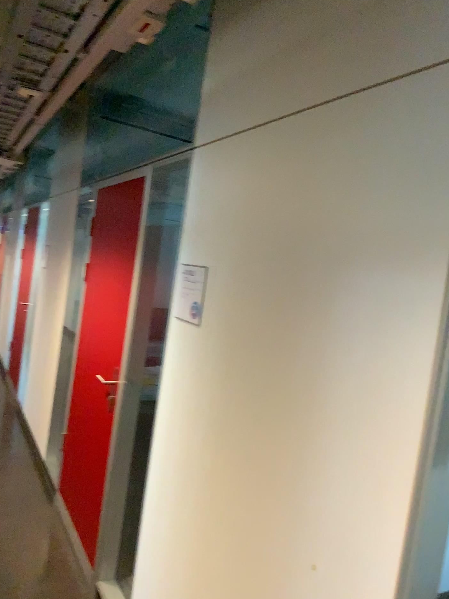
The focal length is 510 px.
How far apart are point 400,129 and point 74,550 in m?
2.73

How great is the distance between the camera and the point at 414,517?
0.97 m

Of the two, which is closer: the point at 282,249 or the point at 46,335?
the point at 282,249

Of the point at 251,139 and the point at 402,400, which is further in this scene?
the point at 251,139

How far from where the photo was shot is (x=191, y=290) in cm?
183

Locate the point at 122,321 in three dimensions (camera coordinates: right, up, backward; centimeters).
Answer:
(-49, -11, -247)

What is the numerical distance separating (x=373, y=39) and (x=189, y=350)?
1109 millimetres

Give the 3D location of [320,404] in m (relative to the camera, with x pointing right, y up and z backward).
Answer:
(0.22, -0.24, -1.18)

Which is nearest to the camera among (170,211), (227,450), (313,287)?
(313,287)

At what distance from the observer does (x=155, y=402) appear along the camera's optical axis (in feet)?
6.61

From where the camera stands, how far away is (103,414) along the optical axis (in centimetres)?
260

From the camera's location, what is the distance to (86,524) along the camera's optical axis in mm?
2693

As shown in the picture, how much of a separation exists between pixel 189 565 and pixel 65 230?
3029mm

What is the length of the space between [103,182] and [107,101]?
1.25 metres

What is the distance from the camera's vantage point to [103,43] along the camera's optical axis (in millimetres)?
1501

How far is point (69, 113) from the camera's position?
12.8ft

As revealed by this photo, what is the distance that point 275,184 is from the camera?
4.67ft

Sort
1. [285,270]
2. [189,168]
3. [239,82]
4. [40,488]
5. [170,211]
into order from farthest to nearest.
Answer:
[40,488] > [170,211] > [189,168] > [239,82] > [285,270]

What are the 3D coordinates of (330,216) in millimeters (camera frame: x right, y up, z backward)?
(252, 198, -1209)

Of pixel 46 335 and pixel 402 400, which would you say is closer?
pixel 402 400

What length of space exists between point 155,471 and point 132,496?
0.56 m

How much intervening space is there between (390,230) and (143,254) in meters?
1.59

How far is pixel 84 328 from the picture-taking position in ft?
10.1
